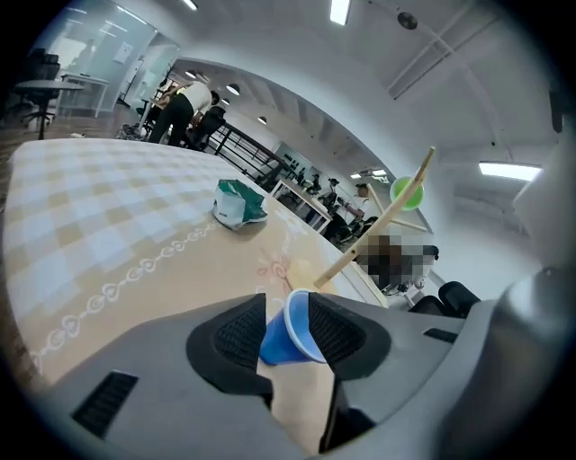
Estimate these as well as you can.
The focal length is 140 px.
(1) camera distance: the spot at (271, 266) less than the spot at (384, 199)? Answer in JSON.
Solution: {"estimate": true}
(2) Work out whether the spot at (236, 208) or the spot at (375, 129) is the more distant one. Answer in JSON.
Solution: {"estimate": "spot at (375, 129)"}
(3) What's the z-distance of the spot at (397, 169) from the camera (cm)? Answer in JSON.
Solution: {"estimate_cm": 216.6}
